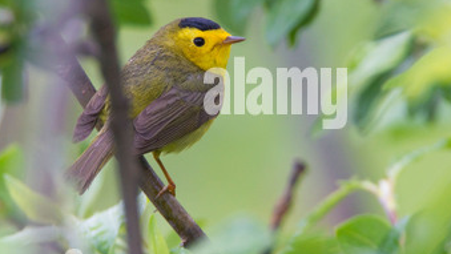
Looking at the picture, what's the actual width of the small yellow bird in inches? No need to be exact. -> 2in
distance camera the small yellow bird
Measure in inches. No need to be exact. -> 24in
